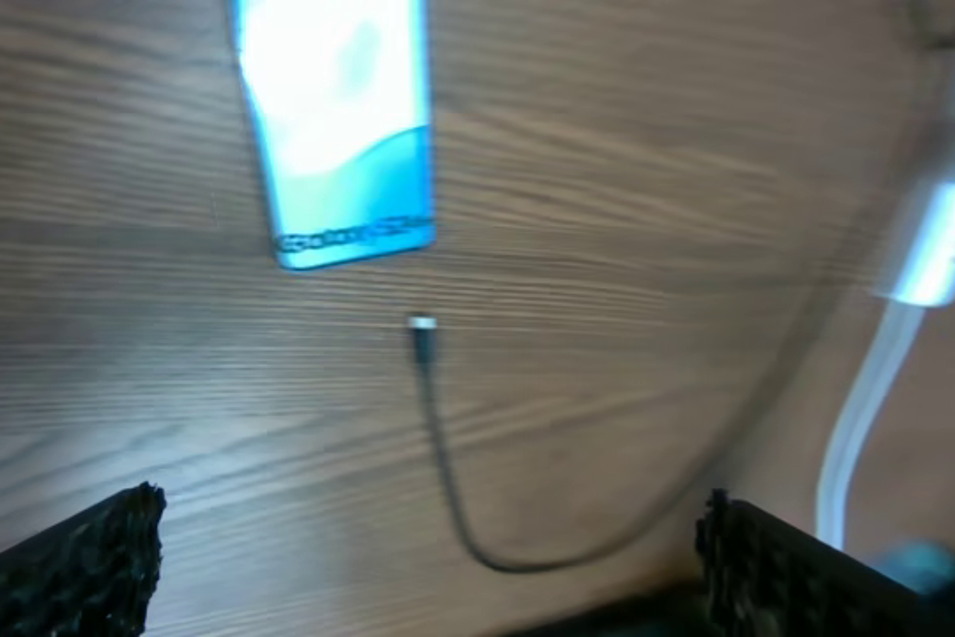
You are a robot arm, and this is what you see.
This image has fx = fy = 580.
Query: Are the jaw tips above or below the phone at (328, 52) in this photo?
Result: The jaw tips appear below the phone at (328, 52) in the photo.
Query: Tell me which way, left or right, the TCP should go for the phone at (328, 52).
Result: Left for the phone.
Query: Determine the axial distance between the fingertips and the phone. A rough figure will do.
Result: 19 cm along the approach axis.
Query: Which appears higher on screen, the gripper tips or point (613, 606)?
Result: The gripper tips are higher in the photo.
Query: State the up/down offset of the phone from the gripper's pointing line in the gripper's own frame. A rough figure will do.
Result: 7 cm up in the tool frame.
